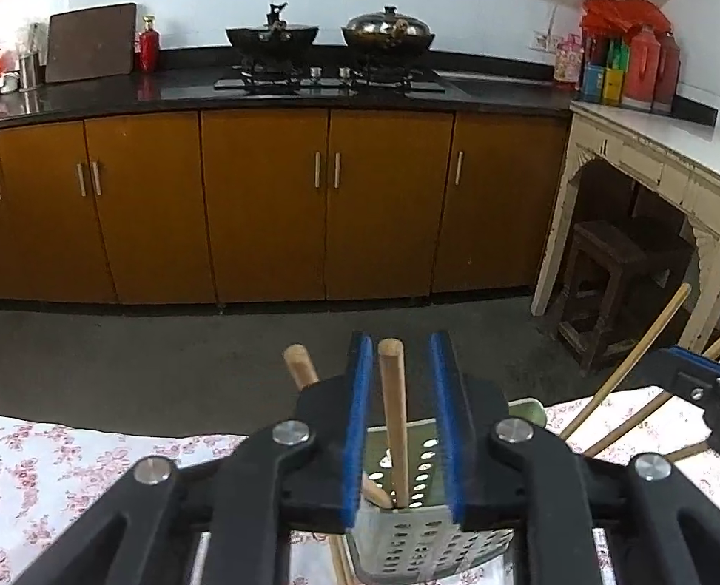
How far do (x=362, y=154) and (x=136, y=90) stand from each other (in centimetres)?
78.5

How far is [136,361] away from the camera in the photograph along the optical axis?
133.1cm

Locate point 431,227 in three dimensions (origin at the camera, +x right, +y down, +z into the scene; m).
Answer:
(0.238, -0.215, 1.486)

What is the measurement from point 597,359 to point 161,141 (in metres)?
1.504

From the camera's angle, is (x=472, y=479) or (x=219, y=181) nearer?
(x=472, y=479)

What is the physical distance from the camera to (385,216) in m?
1.436

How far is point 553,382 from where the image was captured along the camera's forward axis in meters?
1.330

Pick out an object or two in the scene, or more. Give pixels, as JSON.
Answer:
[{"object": "floral-cloth worktop", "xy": [34, 501]}, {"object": "wooden chopstick", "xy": [393, 419]}]

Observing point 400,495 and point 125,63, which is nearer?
point 400,495

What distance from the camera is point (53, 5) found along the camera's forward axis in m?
1.294

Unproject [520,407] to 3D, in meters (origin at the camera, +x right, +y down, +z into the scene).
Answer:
(0.106, 0.080, 0.288)

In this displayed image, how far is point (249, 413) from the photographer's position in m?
1.215

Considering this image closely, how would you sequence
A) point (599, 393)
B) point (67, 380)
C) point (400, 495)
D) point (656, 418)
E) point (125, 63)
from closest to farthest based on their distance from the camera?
1. point (400, 495)
2. point (599, 393)
3. point (656, 418)
4. point (67, 380)
5. point (125, 63)

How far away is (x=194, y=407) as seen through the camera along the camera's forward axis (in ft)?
3.971

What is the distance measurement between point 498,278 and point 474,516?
1667 mm

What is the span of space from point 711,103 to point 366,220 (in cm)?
153.0

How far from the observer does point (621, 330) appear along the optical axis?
1.406m

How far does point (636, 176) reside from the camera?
983 millimetres
